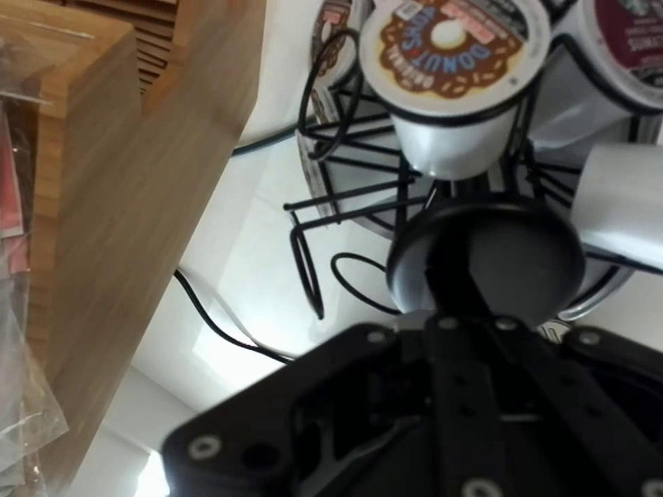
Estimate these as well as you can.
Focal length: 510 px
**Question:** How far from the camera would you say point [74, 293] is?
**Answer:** 20.3cm.

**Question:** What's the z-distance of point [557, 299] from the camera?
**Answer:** 17.4cm.

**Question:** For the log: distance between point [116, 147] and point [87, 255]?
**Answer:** 4.5cm.

